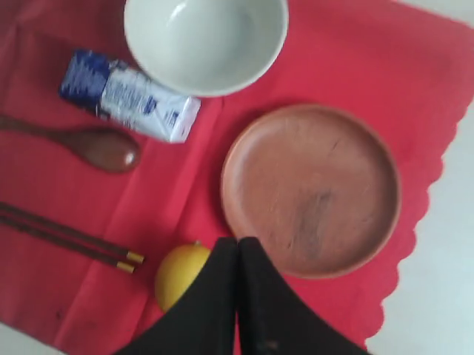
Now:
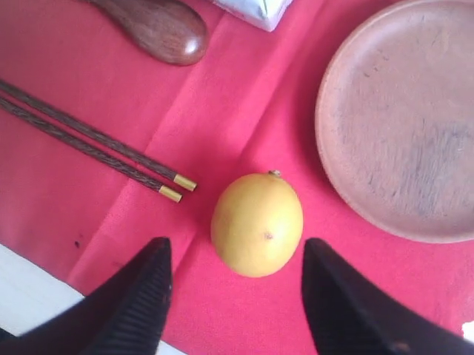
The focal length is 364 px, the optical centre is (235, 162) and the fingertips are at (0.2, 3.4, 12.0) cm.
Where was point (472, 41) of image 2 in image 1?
[321, 133]
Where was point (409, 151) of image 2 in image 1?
[294, 213]
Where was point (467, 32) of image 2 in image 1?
[316, 129]
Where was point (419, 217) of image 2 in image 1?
[311, 260]
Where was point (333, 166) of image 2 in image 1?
[240, 232]
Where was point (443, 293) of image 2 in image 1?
[341, 314]
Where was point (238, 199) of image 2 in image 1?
[167, 268]
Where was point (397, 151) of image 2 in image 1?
[285, 214]
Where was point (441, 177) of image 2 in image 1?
[320, 228]
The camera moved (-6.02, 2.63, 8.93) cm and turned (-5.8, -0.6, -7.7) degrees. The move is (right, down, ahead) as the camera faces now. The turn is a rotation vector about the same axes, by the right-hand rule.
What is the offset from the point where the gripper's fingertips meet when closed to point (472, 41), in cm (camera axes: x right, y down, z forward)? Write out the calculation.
Same point in image 1: (321, 133)
Lens distortion: small
Corrected for the turn = (321, 133) rotated by (5.8, 0.6, 7.7) degrees = (332, 108)
Parallax in x = 332 - 472 = -140 px
Pixels from centre = 332 - 235 = 97 px
Depth = (focal length × move right - pixels from centre × move ahead) / parallax = (364 × (-6.02) - 97 × 8.93) / (-140) = (-2191.28 - 866.21) / (-140) = -3057.49 / (-140) = 21.8 cm
Right of the camera ≈ 14.0 cm
Down from the camera ≈ -7.3 cm
Offset = (right, down, depth) - fingertips = (14.0, -7.3, 21.8) - (0.2, 3.4, 12.0) = (13.8, -10.7, 9.8) cm
Is that point where the fingertips would close? no
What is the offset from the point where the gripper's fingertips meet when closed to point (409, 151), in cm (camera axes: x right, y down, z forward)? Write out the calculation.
Same point in image 1: (294, 213)
Lens distortion: small
Corrected for the turn = (294, 213) rotated by (5.8, 0.6, 7.7) degrees = (292, 184)
Parallax in x = 292 - 409 = -117 px
Pixels from centre = 292 - 235 = 57 px
Depth = (focal length × move right - pixels from centre × move ahead) / parallax = (364 × (-6.02) - 57 × 8.93) / (-117) = (-2191.28 - 509.01) / (-117) = -2700.29 / (-117) = 23.1 cm
Right of the camera = (x - centre x) × depth / focal length = (409 - 235) × 23.1 / 364 = 11.0 cm
Down from the camera = (y - centre y) × depth / focal length = (151 - 162) × 23.1 / 364 = -0.7 cm
Offset = (right, down, depth) - fingertips = (11.0, -0.7, 23.1) - (0.2, 3.4, 12.0) = (10.8, -4.1, 11.1) cm
Is that point where the fingertips would close? no
